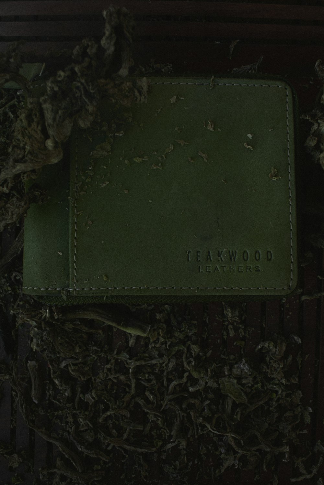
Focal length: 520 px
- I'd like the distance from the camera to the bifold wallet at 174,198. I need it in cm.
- 21.7 cm.
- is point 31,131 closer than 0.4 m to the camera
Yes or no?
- Yes.
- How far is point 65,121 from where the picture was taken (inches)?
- 7.9 in.
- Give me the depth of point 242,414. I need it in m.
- 0.241 m.
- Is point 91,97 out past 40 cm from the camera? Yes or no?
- No.
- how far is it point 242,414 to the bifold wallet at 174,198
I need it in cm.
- 10.5 cm.
